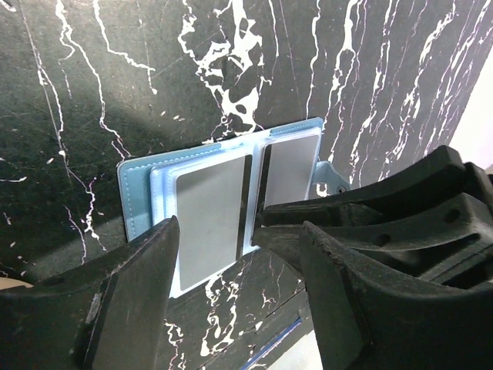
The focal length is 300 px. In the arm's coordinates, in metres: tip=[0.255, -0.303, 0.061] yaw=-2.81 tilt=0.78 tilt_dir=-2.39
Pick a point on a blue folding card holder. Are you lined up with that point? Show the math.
Blue folding card holder: pixel (212, 185)
Going straight down, the gripper lands at: (198, 196)
Error right in the image ≈ 0.010 m
Error up in the image ≈ 0.003 m
Image right, in the arm's axes = (cos(yaw), sin(yaw)) = (cos(-2.81), sin(-2.81)) = (-0.946, -0.326)
Image up, in the arm's axes = (-sin(yaw), cos(yaw)) = (0.326, -0.946)
Move = error right × image right + error up × image up = 0.010 × (-0.946, -0.326) + 0.003 × (0.326, -0.946) = (-0.008, -0.006) m
New position = tip + move = (0.255, -0.303) + (-0.008, -0.006) = (0.247, -0.309) m
Distance to move = √((-0.008)² + (-0.006)²) = 0.010 m
Lined up (within 0.02 m)? 0.010 < 0.02, so yes
